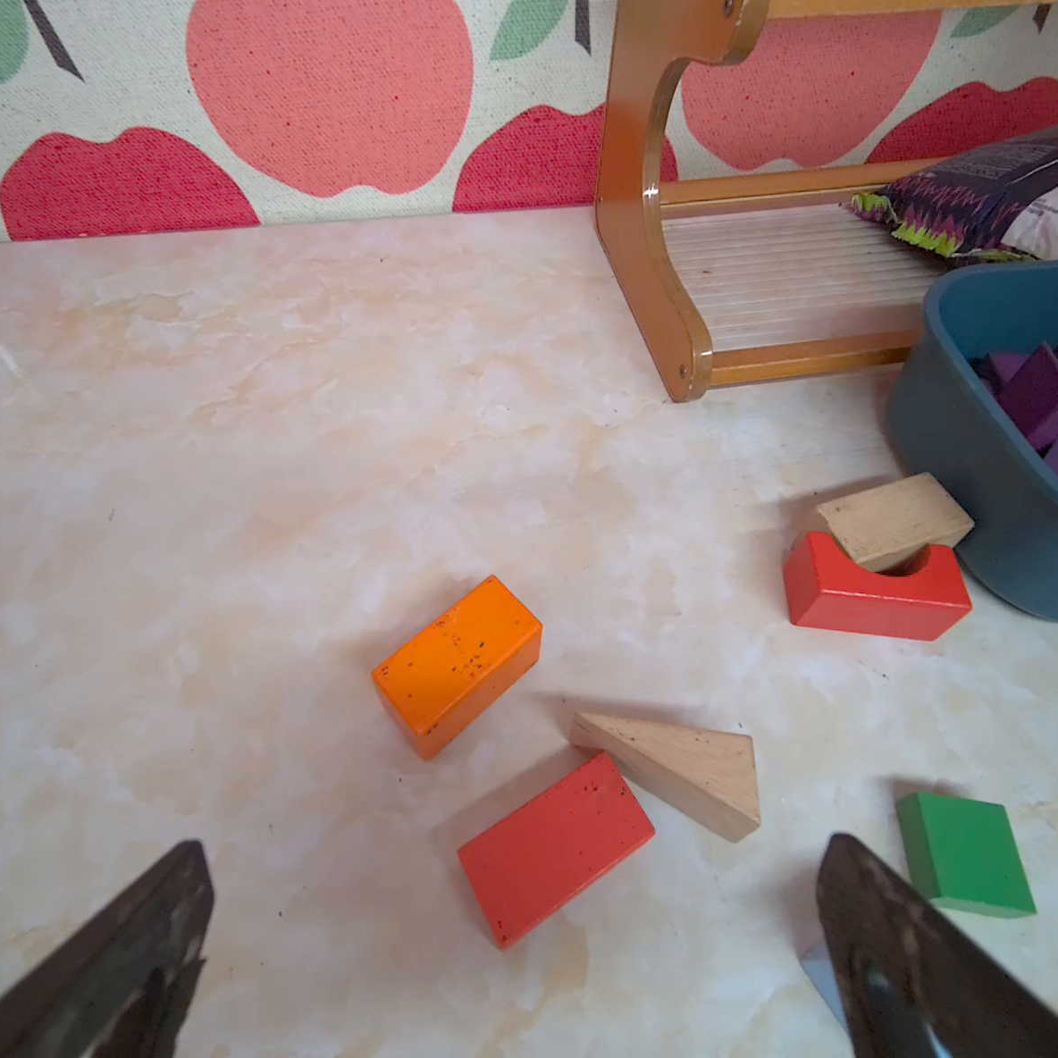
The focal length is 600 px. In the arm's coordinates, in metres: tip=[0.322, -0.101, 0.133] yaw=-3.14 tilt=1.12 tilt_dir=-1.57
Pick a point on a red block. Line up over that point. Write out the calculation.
Red block: pixel (532, 861)
Going straight down, the gripper lands at: (504, 934)
Offset right in the image: about 0.008 m
Offset up in the image: about 0.018 m
Image right, in the arm's axes = (cos(yaw), sin(yaw)) = (cos(-3.14), sin(-3.14)) = (-1.000, -0.002)
Image up, in the arm's axes = (-sin(yaw), cos(yaw)) = (0.002, -1.000)
Move = offset right * image right + offset up * image up = 0.008 * (-1.000, -0.002) + 0.018 * (0.002, -1.000) = (-0.008, -0.018) m
New position = tip + move = (0.322, -0.101) + (-0.008, -0.018) = (0.314, -0.119) m
Length of the move = sqrt((-0.008)^2 + (-0.018)^2) = 0.01970 m
Lined up before moving (within 0.02 m)? 0.01970 < 0.02, so yes
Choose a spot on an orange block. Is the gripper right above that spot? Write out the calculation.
Orange block: pixel (473, 653)
Going straight down, the gripper lands at: (504, 934)
Offset right in the image: about -0.012 m
Offset up in the image: about 0.079 m
Image right, in the arm's axes = (cos(yaw), sin(yaw)) = (cos(-3.14), sin(-3.14)) = (-1.000, -0.002)
Image up, in the arm's axes = (-sin(yaw), cos(yaw)) = (0.002, -1.000)
Move = offset right * image right + offset up * image up = -0.012 * (-1.000, -0.002) + 0.079 * (0.002, -1.000) = (0.012, -0.079) m
New position = tip + move = (0.322, -0.101) + (0.012, -0.079) = (0.334, -0.180) m
Length of the move = sqrt(0.012^2 + (-0.079)^2) = 0.080 m
Lined up (within 0.02 m)? 0.080 >= 0.02, so no
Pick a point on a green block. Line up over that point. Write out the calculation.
Green block: pixel (961, 846)
Going straight down, the gripper lands at: (504, 934)
Offset right in the image: about 0.148 m
Offset up in the image: about 0.022 m
Image right, in the arm's axes = (cos(yaw), sin(yaw)) = (cos(-3.14), sin(-3.14)) = (-1.000, -0.002)
Image up, in the arm's axes = (-sin(yaw), cos(yaw)) = (0.002, -1.000)
Move = offset right * image right + offset up * image up = 0.148 * (-1.000, -0.002) + 0.022 * (0.002, -1.000) = (-0.148, -0.022) m
New position = tip + move = (0.322, -0.101) + (-0.148, -0.022) = (0.174, -0.123) m
Length of the move = sqrt((-0.148)^2 + (-0.022)^2) = 0.150 m
Lined up before moving (within 0.02 m)? 0.150 >= 0.02, so no
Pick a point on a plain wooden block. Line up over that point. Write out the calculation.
Plain wooden block: pixel (884, 523)
Going straight down, the gripper lands at: (504, 934)
Offset right in the image: about 0.157 m
Offset up in the image: about 0.133 m
Image right, in the arm's axes = (cos(yaw), sin(yaw)) = (cos(-3.14), sin(-3.14)) = (-1.000, -0.002)
Image up, in the arm's axes = (-sin(yaw), cos(yaw)) = (0.002, -1.000)
Move = offset right * image right + offset up * image up = 0.157 * (-1.000, -0.002) + 0.133 * (0.002, -1.000) = (-0.157, -0.133) m
New position = tip + move = (0.322, -0.101) + (-0.157, -0.133) = (0.165, -0.234) m
Length of the move = sqrt((-0.157)^2 + (-0.133)^2) = 0.206 m
Lined up before moving (within 0.02 m)? 0.206 >= 0.02, so no
